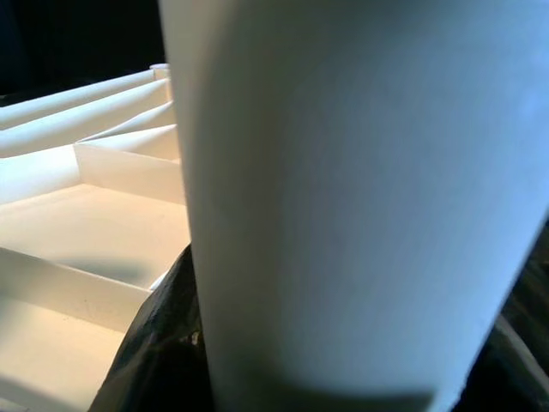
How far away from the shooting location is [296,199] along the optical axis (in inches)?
1.93

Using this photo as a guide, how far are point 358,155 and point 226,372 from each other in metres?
0.043

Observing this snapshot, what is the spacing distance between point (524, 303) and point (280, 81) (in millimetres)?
58

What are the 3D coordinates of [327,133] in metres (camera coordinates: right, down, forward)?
(0.007, -0.008, 0.045)

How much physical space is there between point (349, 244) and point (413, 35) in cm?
2.8

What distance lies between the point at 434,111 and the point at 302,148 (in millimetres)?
18

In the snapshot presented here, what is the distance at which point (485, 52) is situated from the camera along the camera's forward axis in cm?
4.2

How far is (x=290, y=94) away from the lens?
44mm

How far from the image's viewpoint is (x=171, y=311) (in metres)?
0.061

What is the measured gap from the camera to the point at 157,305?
63 millimetres

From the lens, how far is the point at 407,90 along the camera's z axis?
0.043 metres

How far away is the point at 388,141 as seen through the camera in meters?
0.045

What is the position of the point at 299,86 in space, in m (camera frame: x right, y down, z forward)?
(0.003, -0.014, 0.044)

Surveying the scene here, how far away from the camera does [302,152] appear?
0.152 ft

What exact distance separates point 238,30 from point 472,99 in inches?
1.22

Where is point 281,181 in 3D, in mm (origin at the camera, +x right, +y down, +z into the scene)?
(1, -2, 48)

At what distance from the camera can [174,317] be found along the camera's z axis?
6.1cm
